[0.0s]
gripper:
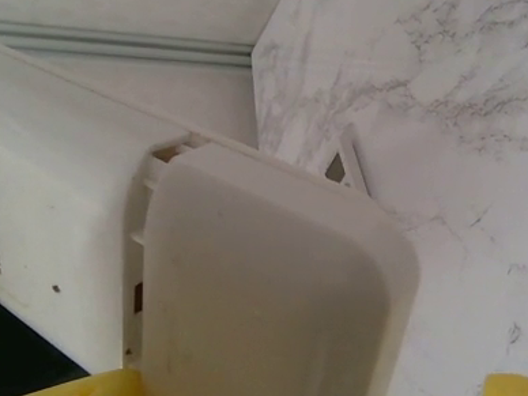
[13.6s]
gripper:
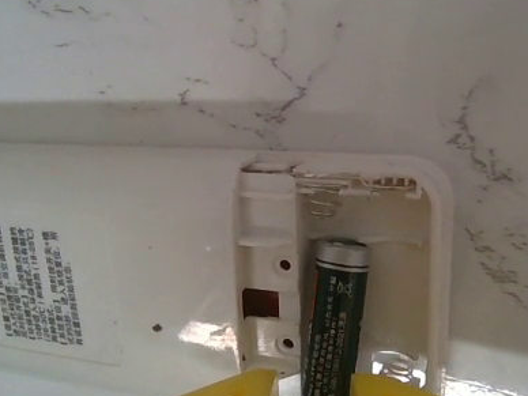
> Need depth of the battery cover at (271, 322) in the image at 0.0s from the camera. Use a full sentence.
Relative to the camera, the battery cover at (271, 322) in the image at 0.0s sits at a depth of 0.069 m.
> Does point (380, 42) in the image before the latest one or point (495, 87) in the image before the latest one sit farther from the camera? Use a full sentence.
Ranking point (380, 42) in the image before the latest one and point (495, 87) in the image before the latest one by depth, the farther comes out as point (380, 42) in the image before the latest one.
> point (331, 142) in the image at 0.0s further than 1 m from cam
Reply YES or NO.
NO
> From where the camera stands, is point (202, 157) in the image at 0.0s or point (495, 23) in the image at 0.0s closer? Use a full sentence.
Point (202, 157) in the image at 0.0s and point (495, 23) in the image at 0.0s differ in depth, and the closer of them is point (202, 157) in the image at 0.0s.
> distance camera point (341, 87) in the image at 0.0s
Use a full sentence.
Seen from the camera, point (341, 87) in the image at 0.0s lies at a depth of 0.515 m.
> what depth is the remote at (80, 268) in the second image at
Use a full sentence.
The distance from the camera to the remote at (80, 268) in the second image comes out to 0.110 m.
